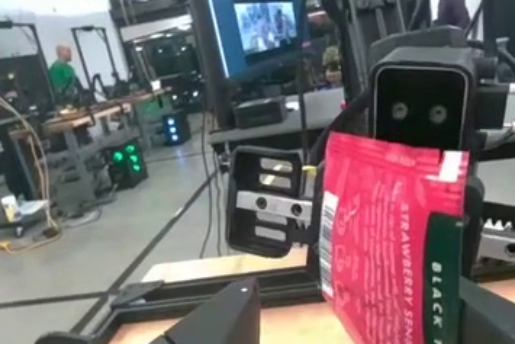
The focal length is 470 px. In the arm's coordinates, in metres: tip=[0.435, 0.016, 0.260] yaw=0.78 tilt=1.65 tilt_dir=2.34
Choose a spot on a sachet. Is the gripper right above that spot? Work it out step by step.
Sachet: pixel (395, 288)
Going straight down, the gripper lands: below the picture
Gap right in the picture ≈ 0.012 m
Gap up in the picture ≈ -0.001 m
Picture right, in the arm's axes = (cos(yaw), sin(yaw)) = (cos(0.78), sin(0.78)) = (0.711, 0.703)
Picture up, in the arm's axes = (-sin(yaw), cos(yaw)) = (-0.703, 0.711)
Move = gap right · picture right + gap up · picture up = 0.012 · (0.711, 0.703) + (-0.001) · (-0.703, 0.711) = (0.009, 0.008) m
New position = tip + move = (0.435, 0.016) + (0.009, 0.008) = (0.444, 0.024) m
Length of the move = √(0.009² + 0.008²) = 0.012 m
Lined up (within 0.02 m)? 0.012 < 0.02, so yes
